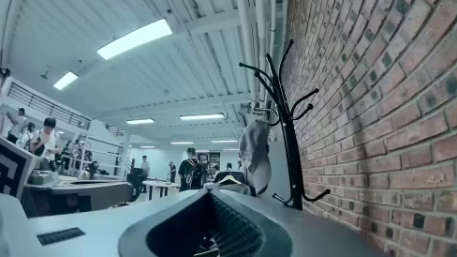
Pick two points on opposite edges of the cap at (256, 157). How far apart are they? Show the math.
True span ≈ 10.0 cm
Edge pixels: (242, 158), (268, 157)
Span in the image = √((268 − 242)² + (158 − 157)²) = 26 px
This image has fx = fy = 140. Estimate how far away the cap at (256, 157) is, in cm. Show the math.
Distance = focal length × true span ÷ span in the image = 140 × 10.0 ÷ 26 = 53.8 cm
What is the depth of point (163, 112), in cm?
381.8
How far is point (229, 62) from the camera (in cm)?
250.7
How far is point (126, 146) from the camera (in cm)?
406.7
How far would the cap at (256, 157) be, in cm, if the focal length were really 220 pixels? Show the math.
Distance = focal length × true span ÷ span in the image = 220 × 10.0 ÷ 26 = 84.6 cm
